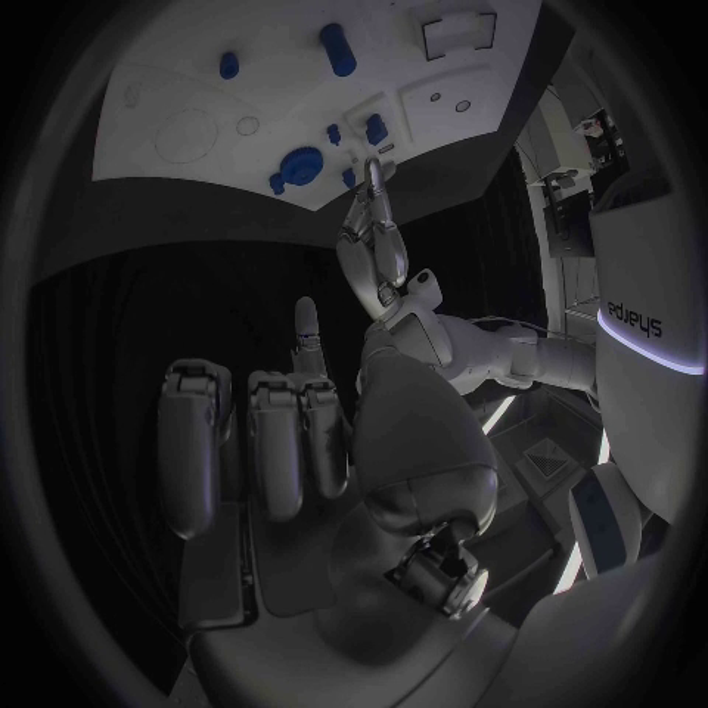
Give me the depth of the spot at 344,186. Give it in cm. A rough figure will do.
It's 33 centimeters away.

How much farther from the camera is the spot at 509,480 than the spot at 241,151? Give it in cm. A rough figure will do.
148 centimeters more distance.

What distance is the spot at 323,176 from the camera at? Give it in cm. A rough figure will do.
It's roughly 28 centimeters from the lens.

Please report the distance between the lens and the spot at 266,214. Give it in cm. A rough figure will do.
32 centimeters from the camera.

